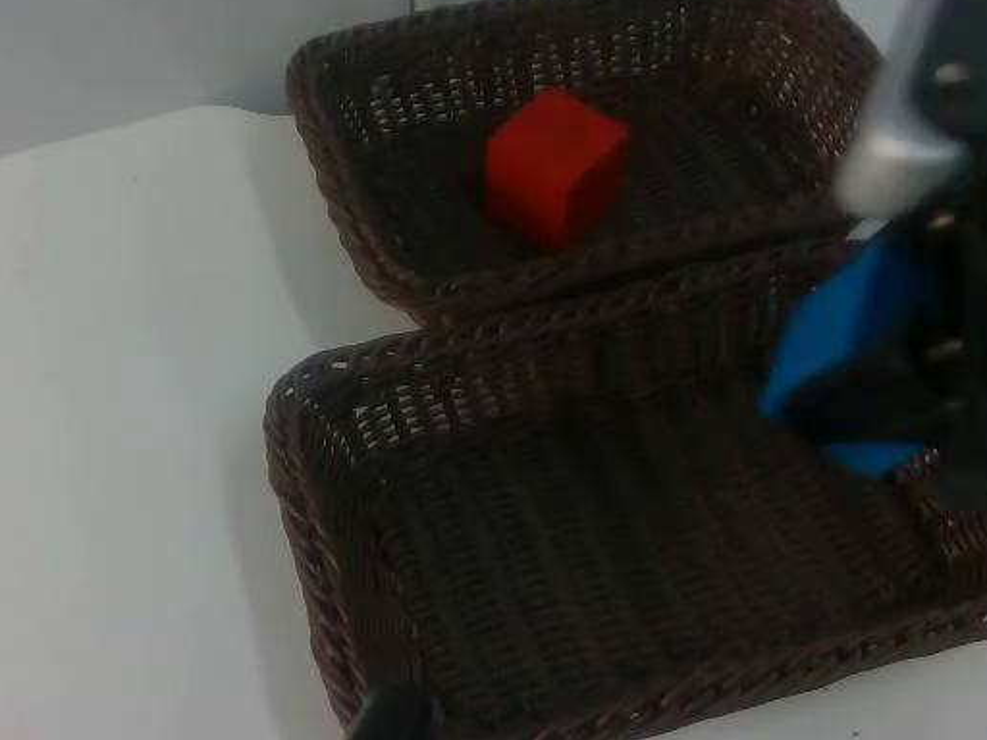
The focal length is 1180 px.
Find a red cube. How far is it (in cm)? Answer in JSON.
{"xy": [554, 164], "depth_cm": 55.6}
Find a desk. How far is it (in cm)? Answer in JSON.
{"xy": [56, 438], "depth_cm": 54.9}
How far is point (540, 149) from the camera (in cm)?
56.2
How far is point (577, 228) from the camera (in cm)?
58.5
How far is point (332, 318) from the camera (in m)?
0.592
